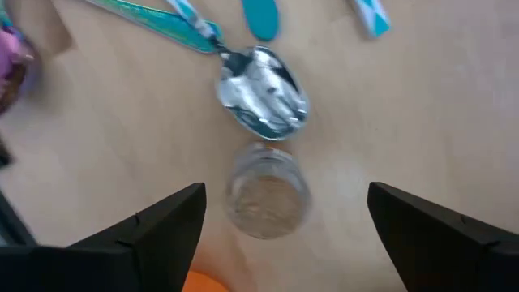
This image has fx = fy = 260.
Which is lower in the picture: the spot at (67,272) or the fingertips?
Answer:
the spot at (67,272)
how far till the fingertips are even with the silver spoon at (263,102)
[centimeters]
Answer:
3.9cm
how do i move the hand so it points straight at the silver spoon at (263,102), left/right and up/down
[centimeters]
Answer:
0.9cm to the left and 3.0cm up
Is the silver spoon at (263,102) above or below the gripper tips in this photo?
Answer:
above
